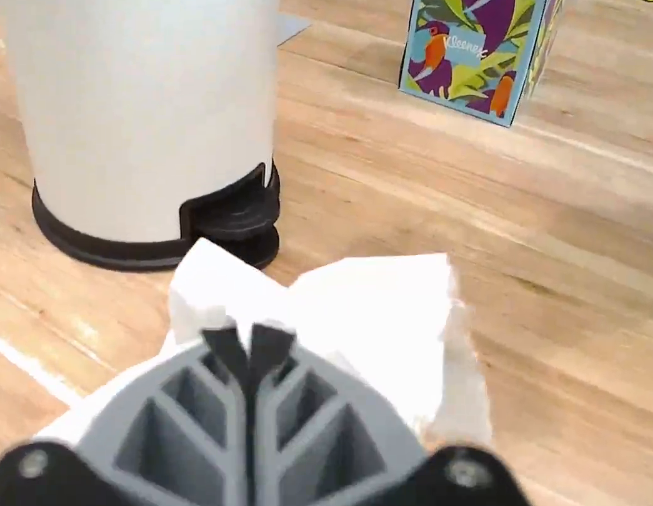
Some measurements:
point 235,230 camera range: 36.3 cm.
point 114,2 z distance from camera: 26.8 cm.
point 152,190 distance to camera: 35.0 cm.
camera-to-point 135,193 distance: 34.9 cm.
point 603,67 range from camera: 67.8 cm.
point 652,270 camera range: 43.3 cm.
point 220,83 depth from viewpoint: 32.7 cm.
